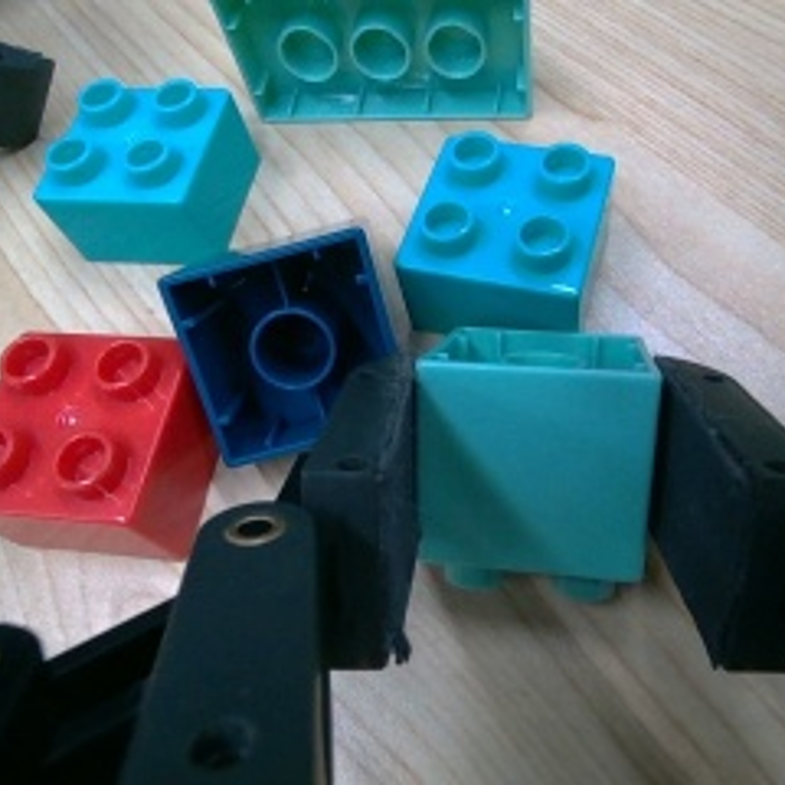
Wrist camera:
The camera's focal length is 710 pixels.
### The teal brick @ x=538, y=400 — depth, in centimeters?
8.4 centimeters.

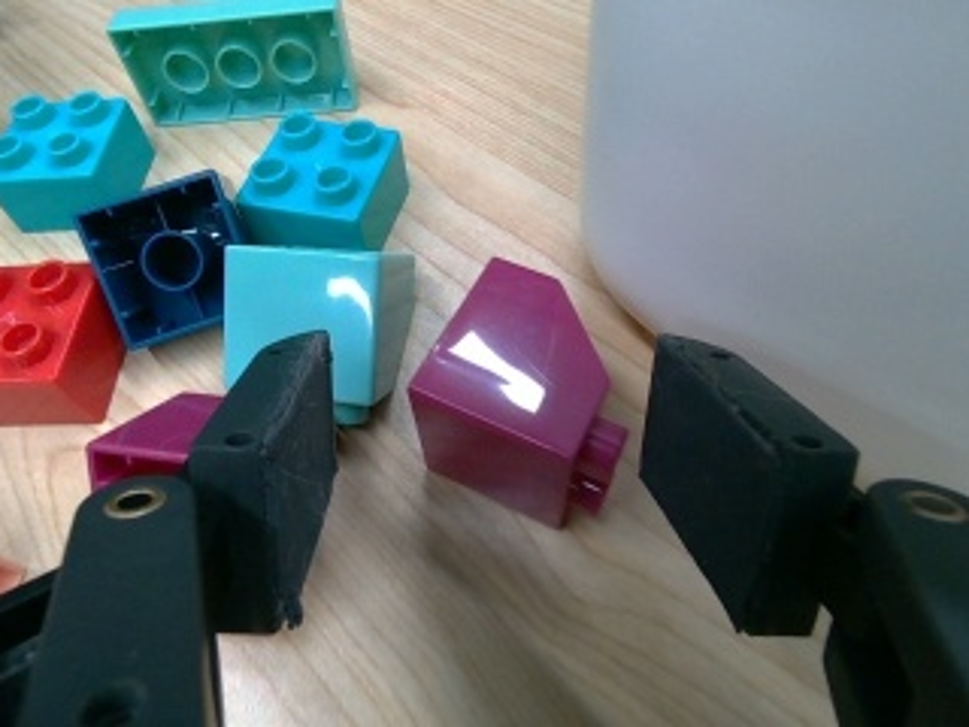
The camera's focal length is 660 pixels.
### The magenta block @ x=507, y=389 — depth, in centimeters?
10.4 centimeters.

